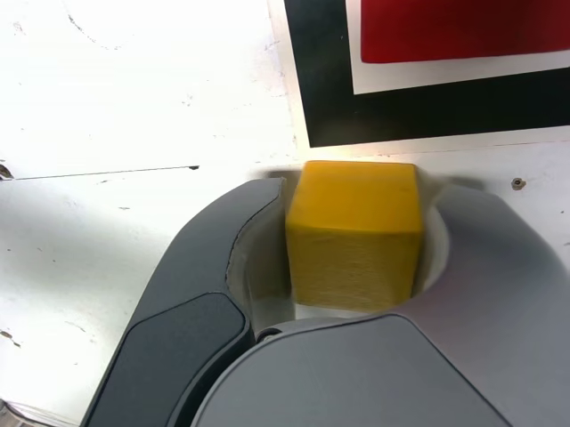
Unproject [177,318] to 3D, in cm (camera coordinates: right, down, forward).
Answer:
(-2.1, 2.1, 7.1)

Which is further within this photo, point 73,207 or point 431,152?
point 73,207

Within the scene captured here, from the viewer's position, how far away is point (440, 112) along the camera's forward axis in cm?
11.5

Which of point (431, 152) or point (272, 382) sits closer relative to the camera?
point (272, 382)

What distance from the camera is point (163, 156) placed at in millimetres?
151

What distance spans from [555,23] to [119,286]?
0.241 metres

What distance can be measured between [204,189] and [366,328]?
11.3cm

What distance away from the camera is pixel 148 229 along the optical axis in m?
0.183

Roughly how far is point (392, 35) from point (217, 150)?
0.252 feet

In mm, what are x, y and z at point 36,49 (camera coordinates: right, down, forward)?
(-95, -64, 133)

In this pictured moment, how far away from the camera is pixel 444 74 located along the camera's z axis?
107 millimetres

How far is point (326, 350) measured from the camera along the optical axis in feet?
0.189

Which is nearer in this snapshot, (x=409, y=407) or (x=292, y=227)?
(x=409, y=407)

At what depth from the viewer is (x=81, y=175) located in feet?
0.556

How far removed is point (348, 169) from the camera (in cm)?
12.7

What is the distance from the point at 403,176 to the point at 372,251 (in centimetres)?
3.1

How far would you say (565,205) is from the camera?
125 millimetres

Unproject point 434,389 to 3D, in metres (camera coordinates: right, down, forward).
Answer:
(0.022, 0.026, 0.051)

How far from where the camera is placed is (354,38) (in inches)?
4.21

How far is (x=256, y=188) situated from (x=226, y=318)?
0.051 m

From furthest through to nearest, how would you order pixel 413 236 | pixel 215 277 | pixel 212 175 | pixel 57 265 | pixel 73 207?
1. pixel 57 265
2. pixel 73 207
3. pixel 212 175
4. pixel 413 236
5. pixel 215 277

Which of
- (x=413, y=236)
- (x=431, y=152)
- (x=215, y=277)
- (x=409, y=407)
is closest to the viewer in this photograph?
(x=409, y=407)

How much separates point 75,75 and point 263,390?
0.141m
